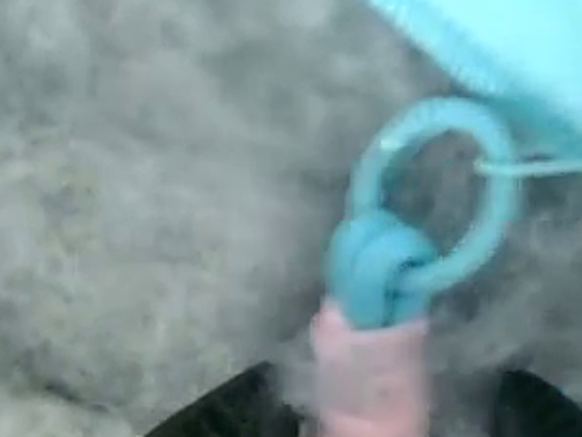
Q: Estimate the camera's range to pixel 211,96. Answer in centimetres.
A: 10.4 cm
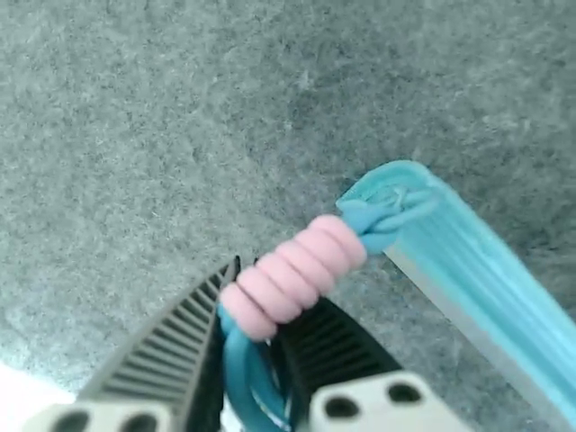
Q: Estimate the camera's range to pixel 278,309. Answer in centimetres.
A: 9.5 cm
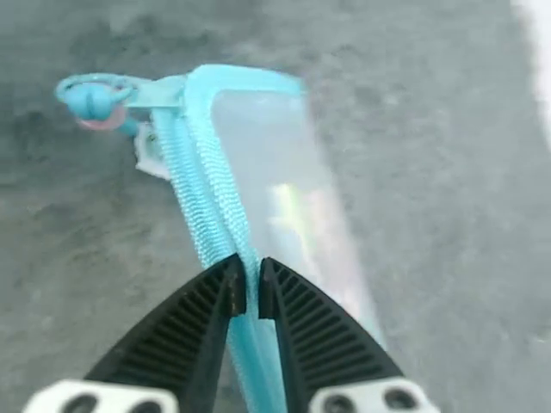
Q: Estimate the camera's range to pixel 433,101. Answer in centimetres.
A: 30.5 cm
